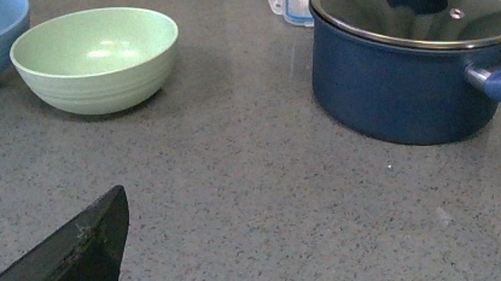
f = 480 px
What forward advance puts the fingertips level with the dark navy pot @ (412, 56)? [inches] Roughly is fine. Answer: About 8 inches along the axis.
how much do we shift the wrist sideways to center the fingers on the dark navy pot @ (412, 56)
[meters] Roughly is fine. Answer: Estimate: 0.08 meters to the right.
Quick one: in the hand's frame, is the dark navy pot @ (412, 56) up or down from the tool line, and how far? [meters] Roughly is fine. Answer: Go 0.07 meters down.
